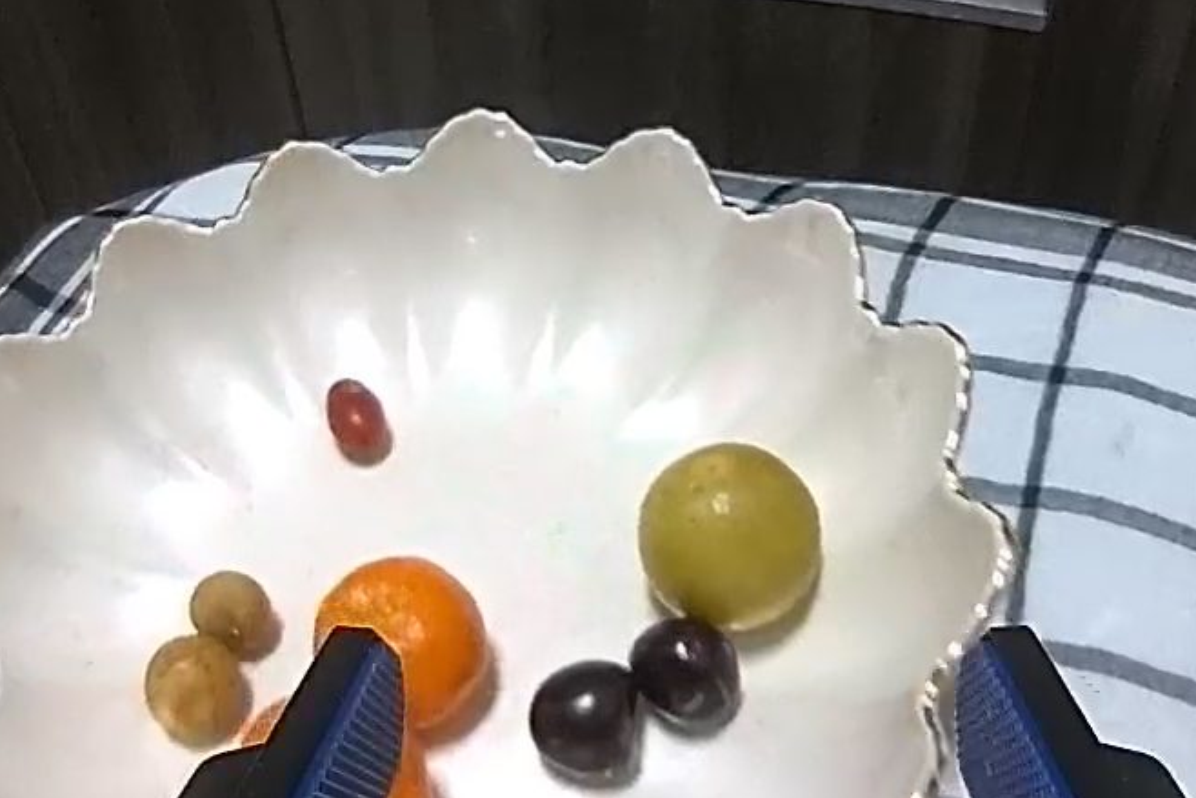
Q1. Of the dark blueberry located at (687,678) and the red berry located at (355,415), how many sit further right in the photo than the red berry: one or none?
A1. one

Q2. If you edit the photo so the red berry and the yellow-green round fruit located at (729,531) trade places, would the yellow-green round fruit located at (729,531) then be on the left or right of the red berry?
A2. left

